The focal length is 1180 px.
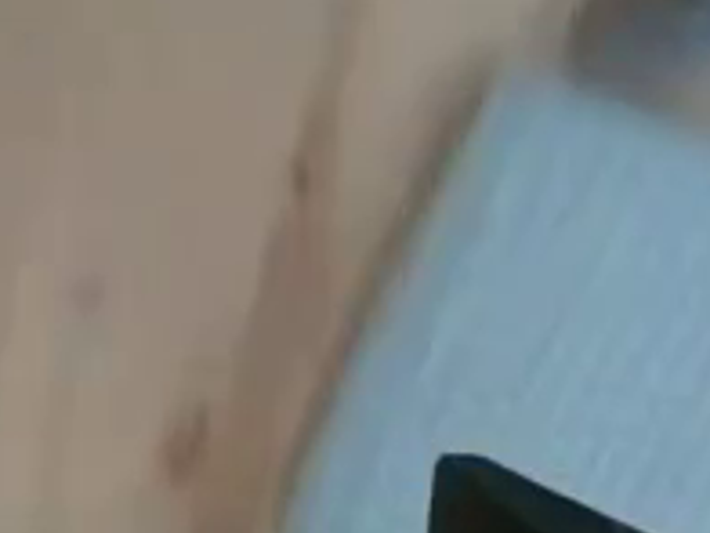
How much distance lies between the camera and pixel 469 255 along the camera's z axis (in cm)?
25.0

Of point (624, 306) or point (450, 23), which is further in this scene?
point (624, 306)

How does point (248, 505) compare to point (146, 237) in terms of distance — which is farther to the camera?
point (248, 505)

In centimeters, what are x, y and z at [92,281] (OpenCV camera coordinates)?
(-5.0, 0.3, 21.9)

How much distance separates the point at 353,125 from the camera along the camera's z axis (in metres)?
0.229

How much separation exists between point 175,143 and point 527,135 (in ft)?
0.233

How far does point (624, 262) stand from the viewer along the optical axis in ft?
0.860

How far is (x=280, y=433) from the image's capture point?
0.248 meters

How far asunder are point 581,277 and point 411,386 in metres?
0.041

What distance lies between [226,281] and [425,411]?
56 millimetres

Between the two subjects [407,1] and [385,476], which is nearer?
[407,1]

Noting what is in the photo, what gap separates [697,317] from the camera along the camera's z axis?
27.3 centimetres

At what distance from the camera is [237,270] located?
230 millimetres

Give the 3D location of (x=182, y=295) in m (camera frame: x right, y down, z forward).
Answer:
(-0.034, 0.006, 0.228)

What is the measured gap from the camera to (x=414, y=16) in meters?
0.227

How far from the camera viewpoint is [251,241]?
0.230m

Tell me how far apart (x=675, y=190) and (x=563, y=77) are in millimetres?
37

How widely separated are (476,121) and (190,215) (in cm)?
5.9

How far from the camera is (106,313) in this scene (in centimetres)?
22.3

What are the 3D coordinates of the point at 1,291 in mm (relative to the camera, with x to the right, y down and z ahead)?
(-66, 5, 213)

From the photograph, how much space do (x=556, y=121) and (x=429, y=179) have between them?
0.027 metres
